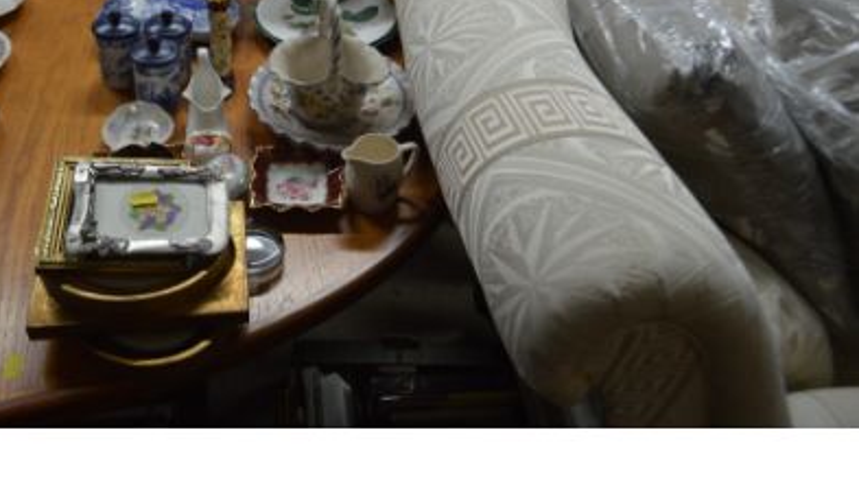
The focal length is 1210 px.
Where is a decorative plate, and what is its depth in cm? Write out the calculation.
Position in the image: (370, 116)
Endpoints: (252, 108), (414, 110)
Apparent size = sqrt((414 - 252)**2 + (110 - 108)**2) = 162 px
True size ~ 19.2 cm
Depth = focal length * true size / apparent size = 1210 * 19.2 / 162 = 143.4 cm
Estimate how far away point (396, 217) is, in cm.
131.1
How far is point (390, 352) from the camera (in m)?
1.613
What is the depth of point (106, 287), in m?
1.123
